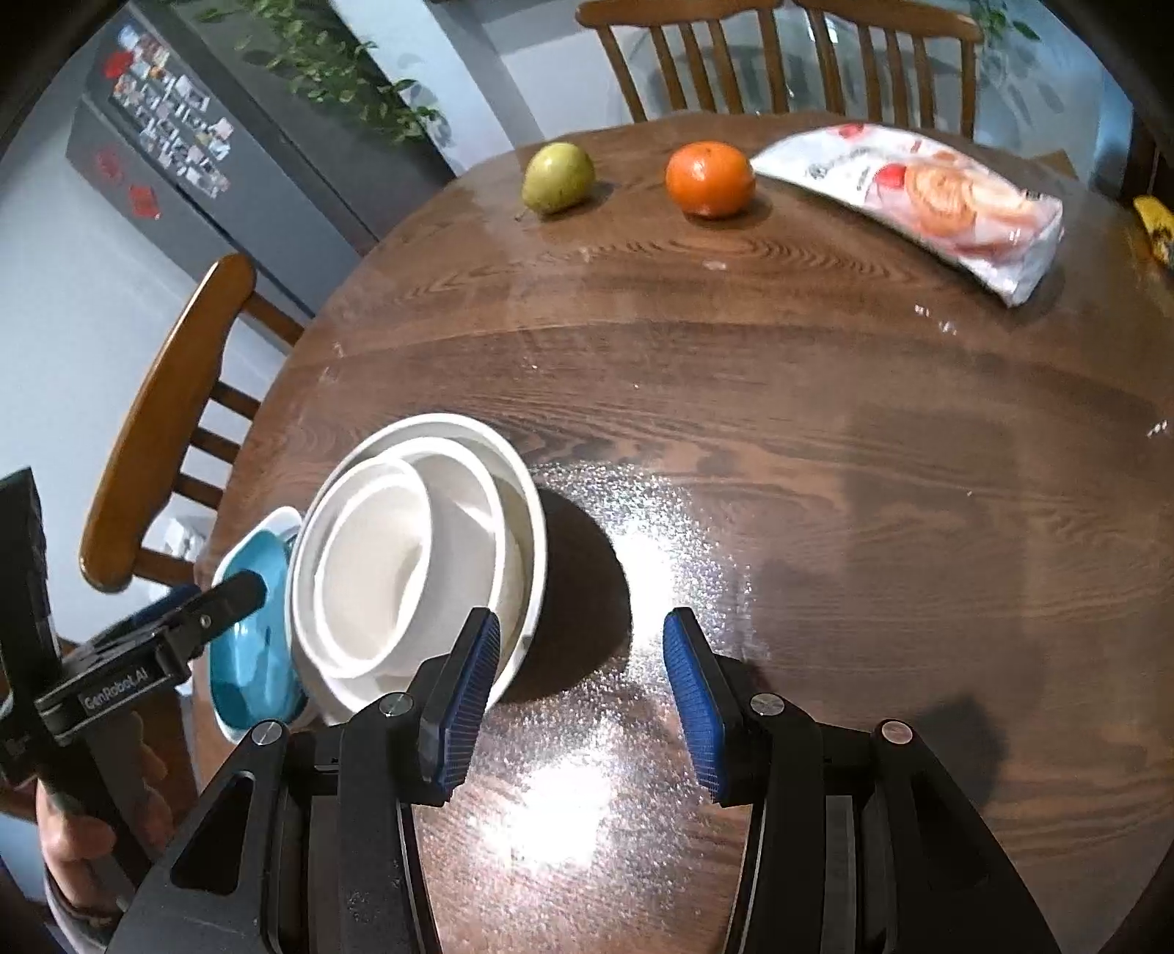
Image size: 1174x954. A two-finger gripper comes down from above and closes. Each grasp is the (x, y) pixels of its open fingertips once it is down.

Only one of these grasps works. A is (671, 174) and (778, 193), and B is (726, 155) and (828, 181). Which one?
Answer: A

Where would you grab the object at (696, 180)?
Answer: [[656, 205], [767, 176]]

